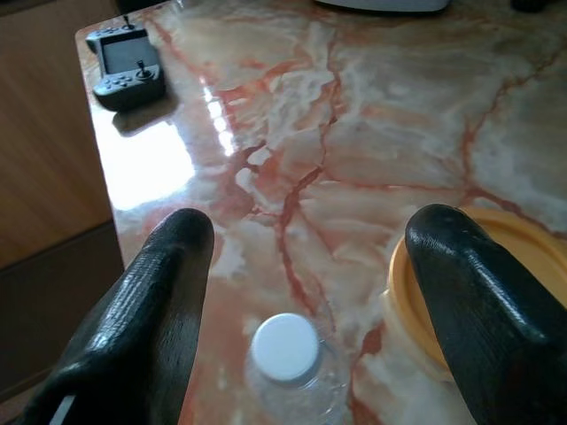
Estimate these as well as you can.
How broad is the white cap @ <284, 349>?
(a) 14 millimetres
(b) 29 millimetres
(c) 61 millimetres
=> (b) 29 millimetres
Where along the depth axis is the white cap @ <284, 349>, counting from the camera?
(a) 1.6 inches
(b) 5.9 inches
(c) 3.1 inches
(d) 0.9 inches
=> (b) 5.9 inches
